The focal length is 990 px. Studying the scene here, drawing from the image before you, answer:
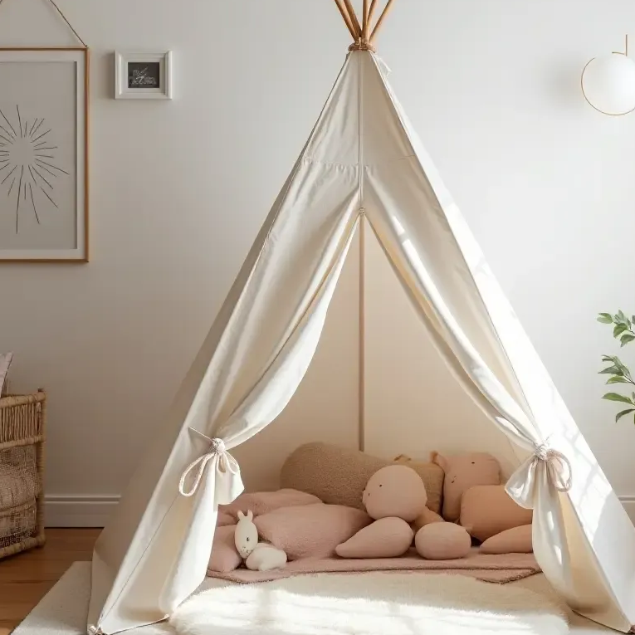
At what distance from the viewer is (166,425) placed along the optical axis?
293cm

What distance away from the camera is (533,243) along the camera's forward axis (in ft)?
13.0

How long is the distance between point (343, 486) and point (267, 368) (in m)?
1.01

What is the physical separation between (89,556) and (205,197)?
1.44 meters

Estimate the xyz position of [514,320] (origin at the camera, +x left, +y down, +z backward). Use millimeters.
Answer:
(-592, 10, -2949)

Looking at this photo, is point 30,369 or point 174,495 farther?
point 30,369

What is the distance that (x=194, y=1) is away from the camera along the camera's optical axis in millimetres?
3953

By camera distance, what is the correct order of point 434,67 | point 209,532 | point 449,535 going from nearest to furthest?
point 209,532
point 449,535
point 434,67

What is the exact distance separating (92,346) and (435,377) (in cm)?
139

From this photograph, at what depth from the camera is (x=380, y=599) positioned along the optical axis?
2856 mm

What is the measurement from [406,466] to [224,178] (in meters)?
1.38

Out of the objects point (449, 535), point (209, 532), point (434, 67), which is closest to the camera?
point (209, 532)

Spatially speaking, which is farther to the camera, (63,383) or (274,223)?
(63,383)

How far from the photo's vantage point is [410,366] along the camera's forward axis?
395cm

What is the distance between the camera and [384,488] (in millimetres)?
3436

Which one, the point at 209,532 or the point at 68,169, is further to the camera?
the point at 68,169

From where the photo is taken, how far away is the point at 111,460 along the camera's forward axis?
4.03 m

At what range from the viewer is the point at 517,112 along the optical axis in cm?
393

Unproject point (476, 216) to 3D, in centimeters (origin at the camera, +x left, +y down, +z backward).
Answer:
(-64, -41, -395)

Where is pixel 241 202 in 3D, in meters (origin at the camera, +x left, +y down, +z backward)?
(0.30, -0.46, -3.98)

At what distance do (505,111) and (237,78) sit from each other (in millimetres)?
1092

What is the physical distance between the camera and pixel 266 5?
3943 millimetres

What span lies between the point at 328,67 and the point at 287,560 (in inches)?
75.9
